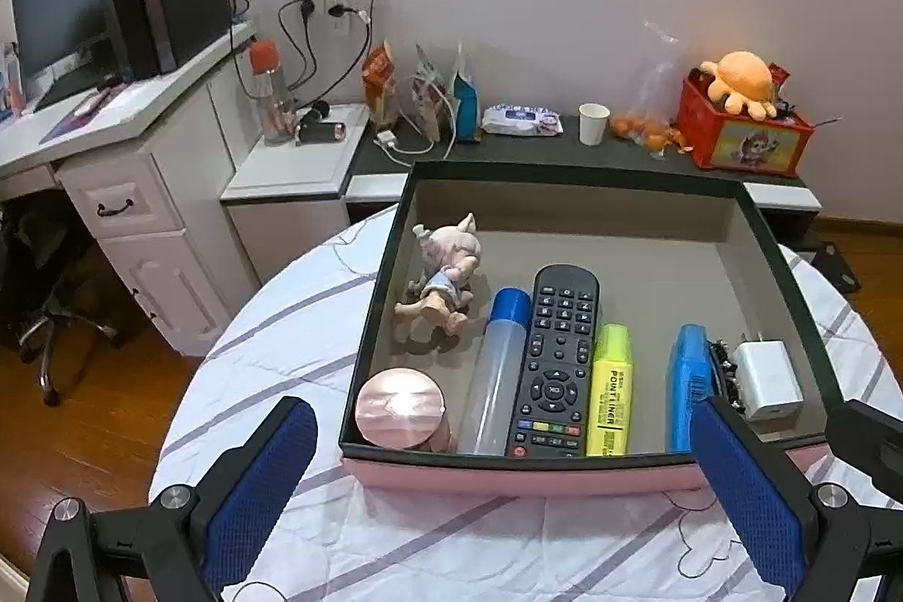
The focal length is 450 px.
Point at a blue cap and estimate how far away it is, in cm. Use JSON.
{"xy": [512, 305], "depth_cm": 28.6}
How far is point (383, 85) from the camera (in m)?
0.989
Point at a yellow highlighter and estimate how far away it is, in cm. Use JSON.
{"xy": [610, 404], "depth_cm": 24.9}
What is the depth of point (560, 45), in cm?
101.5
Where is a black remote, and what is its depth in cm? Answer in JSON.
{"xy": [548, 421], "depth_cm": 24.3}
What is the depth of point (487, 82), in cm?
108.5
